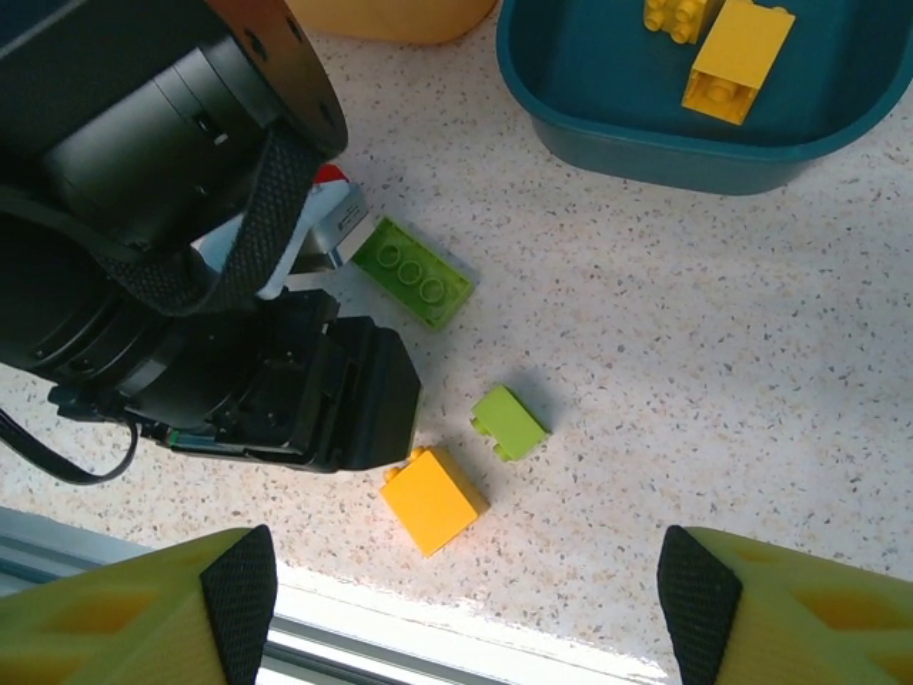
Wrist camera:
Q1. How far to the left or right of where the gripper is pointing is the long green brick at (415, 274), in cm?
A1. 2.5 centimeters left

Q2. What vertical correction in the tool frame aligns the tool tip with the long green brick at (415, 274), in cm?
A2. 2.5 centimeters down

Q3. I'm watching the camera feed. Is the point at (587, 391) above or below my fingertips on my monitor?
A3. above

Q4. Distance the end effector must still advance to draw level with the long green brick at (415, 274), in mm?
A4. 217 millimeters

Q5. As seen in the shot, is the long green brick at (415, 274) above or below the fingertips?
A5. above

